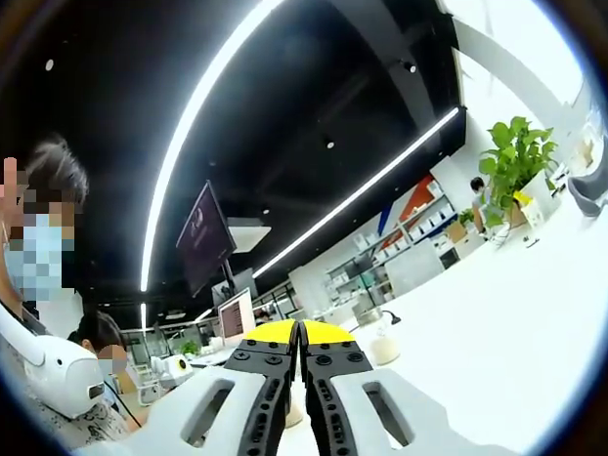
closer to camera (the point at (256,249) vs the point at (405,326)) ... the point at (405,326)
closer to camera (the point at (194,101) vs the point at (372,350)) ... the point at (372,350)
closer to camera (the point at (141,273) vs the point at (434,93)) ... the point at (434,93)
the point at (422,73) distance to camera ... 7 ft
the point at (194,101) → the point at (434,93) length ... 12 ft
